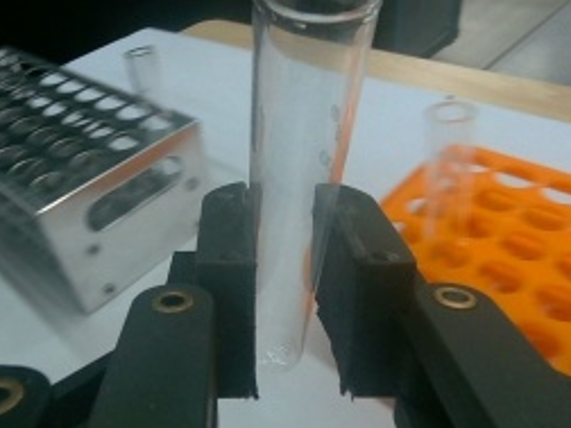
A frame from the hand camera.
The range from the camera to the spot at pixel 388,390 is 8.5 cm.
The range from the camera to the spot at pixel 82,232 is 24.0 cm.
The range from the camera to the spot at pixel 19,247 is 31.1 cm.
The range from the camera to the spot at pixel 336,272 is 8.8 cm.
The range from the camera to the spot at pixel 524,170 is 25.6 cm.
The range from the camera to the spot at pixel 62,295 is 27.7 cm.
